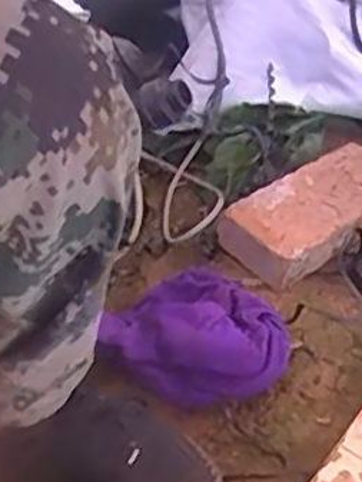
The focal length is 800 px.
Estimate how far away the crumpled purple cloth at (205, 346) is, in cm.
83.0
